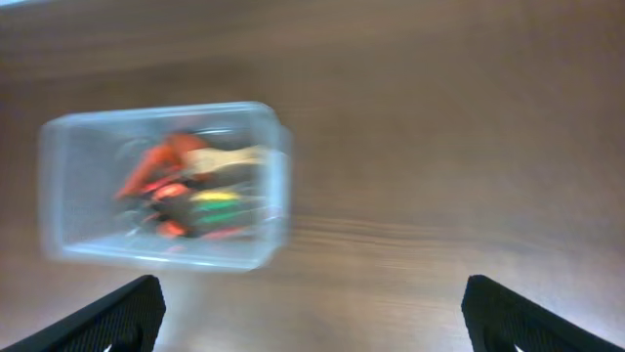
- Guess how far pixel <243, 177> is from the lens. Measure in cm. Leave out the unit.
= 46.4
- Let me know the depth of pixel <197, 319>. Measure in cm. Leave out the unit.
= 47.3
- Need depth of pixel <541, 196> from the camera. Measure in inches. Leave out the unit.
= 14.3
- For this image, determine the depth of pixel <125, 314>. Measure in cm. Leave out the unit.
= 7.8
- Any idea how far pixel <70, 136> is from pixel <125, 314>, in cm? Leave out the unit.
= 47.5
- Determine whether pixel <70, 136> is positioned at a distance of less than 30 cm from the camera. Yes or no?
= No.
